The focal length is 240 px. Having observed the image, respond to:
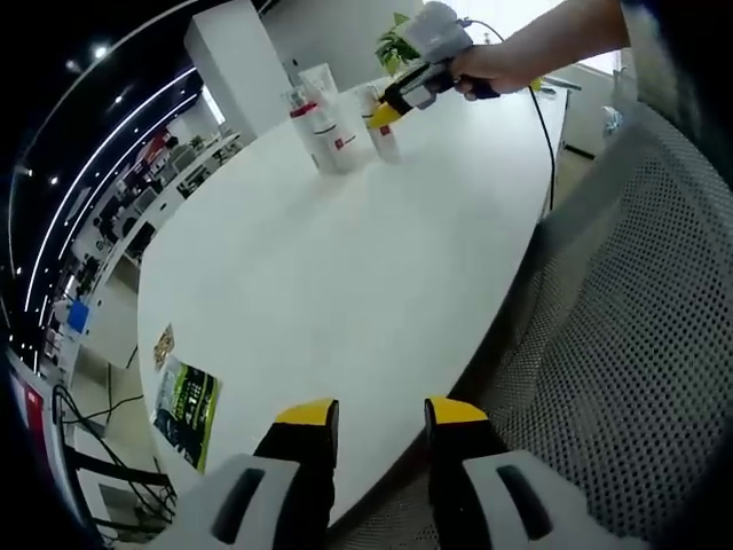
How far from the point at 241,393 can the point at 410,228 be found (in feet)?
0.784

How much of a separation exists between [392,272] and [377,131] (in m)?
0.211

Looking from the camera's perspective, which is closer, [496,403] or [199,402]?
[496,403]

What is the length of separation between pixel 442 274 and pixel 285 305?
0.511 feet

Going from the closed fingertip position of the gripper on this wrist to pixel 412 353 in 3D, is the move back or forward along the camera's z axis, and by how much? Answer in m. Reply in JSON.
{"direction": "forward", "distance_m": 0.050}

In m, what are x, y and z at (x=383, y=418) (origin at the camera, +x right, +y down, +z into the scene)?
(0.004, 0.090, 0.153)

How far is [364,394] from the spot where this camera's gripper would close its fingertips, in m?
0.050

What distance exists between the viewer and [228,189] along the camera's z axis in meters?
0.536

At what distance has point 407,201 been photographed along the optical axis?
0.272 metres

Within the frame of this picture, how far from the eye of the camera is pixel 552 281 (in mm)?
160

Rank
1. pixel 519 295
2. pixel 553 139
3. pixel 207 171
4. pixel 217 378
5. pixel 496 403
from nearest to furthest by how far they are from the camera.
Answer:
pixel 496 403, pixel 519 295, pixel 217 378, pixel 553 139, pixel 207 171

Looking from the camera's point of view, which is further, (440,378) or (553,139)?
(553,139)

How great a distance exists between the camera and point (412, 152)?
1.116 ft

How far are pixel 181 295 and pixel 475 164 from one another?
52.0cm

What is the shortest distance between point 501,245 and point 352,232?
15.9 cm

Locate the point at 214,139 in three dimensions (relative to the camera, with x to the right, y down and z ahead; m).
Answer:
(-3.186, -2.948, 3.224)

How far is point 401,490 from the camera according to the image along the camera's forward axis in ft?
0.428

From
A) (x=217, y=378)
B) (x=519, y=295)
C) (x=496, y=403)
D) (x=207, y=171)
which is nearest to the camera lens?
(x=496, y=403)

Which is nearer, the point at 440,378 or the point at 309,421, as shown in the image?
the point at 309,421

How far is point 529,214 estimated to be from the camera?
21.3cm

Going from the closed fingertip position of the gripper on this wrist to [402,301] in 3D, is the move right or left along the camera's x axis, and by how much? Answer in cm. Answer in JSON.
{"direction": "right", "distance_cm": 2.3}

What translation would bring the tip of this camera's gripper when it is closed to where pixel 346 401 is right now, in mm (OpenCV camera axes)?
(-21, 33, 43)

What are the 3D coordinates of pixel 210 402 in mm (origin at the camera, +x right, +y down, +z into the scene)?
(-180, 121, 193)

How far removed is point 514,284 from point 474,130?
13.40 inches

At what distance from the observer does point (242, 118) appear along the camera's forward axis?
1821 millimetres

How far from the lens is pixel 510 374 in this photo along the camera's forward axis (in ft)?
0.489

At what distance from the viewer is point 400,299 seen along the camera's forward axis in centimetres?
20.2
